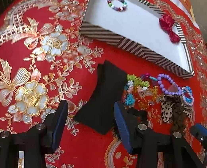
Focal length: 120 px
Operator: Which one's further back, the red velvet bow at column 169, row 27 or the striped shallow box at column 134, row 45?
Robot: red velvet bow
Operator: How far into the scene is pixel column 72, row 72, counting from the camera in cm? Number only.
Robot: 19.2
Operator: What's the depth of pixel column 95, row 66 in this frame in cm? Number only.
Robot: 21.0
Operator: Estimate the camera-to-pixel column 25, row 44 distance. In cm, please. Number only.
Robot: 17.3
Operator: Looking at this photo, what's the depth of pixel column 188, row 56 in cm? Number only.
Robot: 31.1
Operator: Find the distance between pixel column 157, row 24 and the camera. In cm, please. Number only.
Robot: 34.6
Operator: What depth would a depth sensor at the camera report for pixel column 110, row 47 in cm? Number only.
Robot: 23.7
